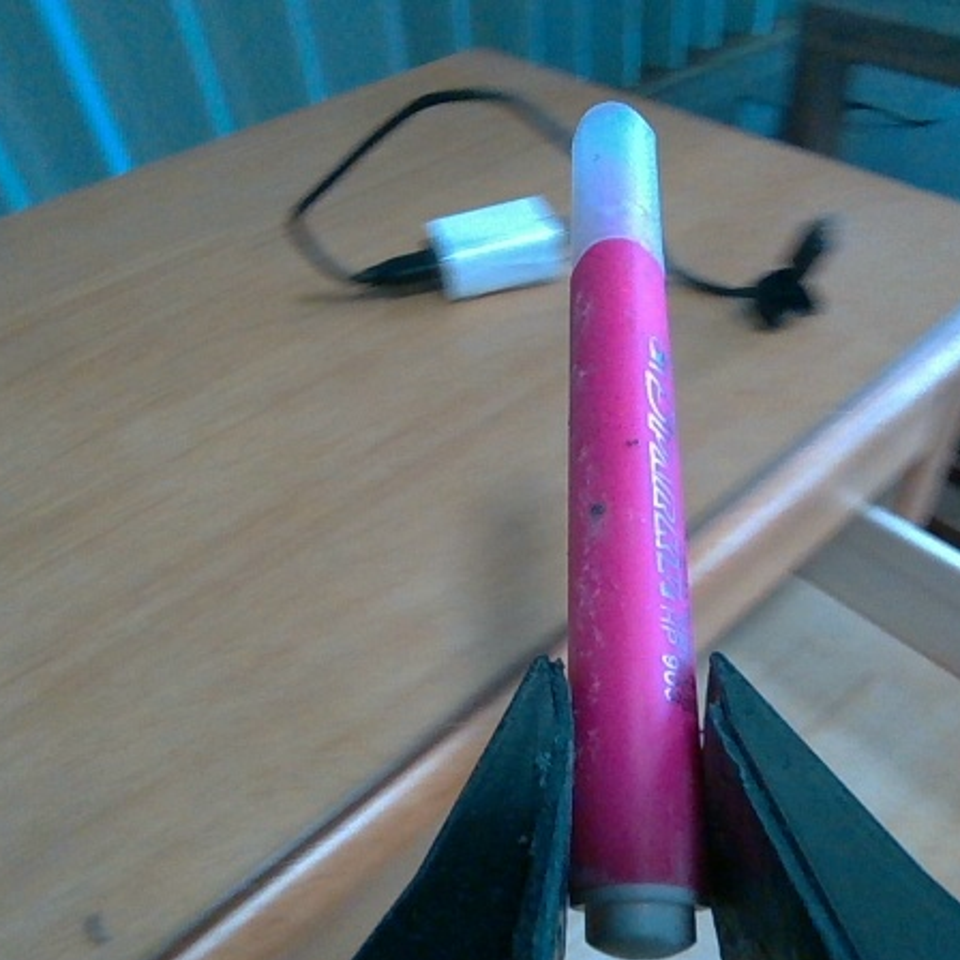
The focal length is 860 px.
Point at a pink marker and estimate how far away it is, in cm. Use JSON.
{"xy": [635, 847], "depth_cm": 8.4}
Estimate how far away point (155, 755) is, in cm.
20.8
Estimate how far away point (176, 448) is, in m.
0.29
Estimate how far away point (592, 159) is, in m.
0.15
